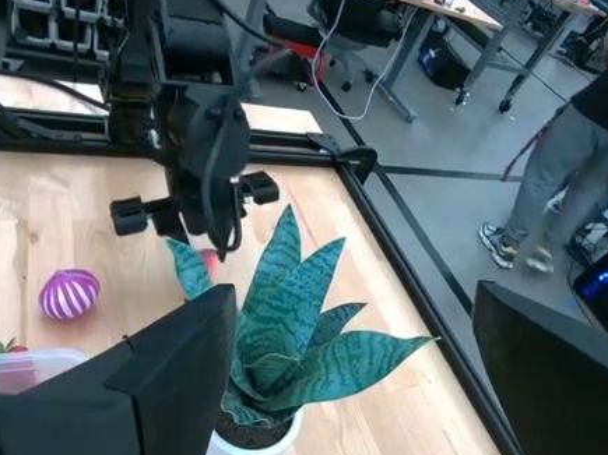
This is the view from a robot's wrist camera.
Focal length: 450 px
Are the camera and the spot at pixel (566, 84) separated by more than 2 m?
yes
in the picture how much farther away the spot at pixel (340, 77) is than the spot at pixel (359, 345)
~3.03 m
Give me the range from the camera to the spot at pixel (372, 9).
~2.91 m
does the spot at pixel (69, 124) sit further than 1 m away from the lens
no
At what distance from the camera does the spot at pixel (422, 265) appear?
~2.12 m
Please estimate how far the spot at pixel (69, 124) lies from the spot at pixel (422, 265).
~1.75 m
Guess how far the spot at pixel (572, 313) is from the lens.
~2.25 m
